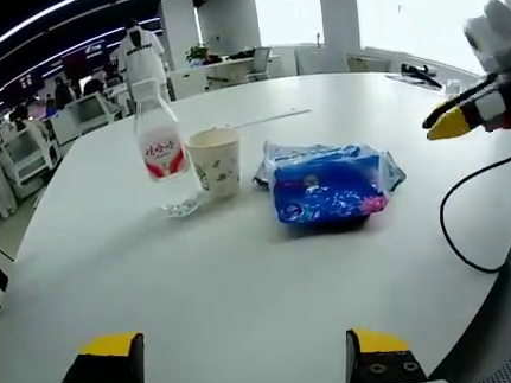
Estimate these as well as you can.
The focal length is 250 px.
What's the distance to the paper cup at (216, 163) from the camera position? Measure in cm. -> Looks like 29.8 cm.
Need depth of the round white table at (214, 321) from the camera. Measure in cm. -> I'd say 20.4 cm.
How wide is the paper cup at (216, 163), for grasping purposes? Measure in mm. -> That'd be about 57 mm.
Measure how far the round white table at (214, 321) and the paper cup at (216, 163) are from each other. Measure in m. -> Looks like 0.185 m.
